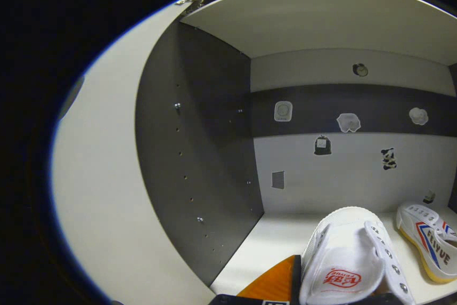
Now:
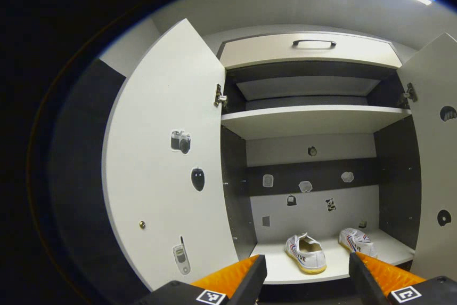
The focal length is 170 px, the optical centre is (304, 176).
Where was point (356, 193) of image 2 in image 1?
[426, 146]
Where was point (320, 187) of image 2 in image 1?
[373, 127]
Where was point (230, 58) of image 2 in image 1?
out of view
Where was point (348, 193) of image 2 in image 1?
[415, 144]
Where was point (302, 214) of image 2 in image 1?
[338, 170]
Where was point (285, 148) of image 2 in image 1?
[313, 61]
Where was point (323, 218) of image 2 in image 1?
[373, 180]
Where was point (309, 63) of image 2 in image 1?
out of view
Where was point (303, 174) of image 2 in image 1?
[344, 102]
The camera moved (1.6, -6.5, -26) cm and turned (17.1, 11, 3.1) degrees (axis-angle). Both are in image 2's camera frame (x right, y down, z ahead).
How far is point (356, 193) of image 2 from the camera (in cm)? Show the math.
Same point in image 1: (426, 146)
Lens distortion: too large to triangulate
Depth ~ 62.4 cm
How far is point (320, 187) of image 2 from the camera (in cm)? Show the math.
Same point in image 1: (373, 127)
Lens distortion: too large to triangulate
Depth ~ 61.9 cm
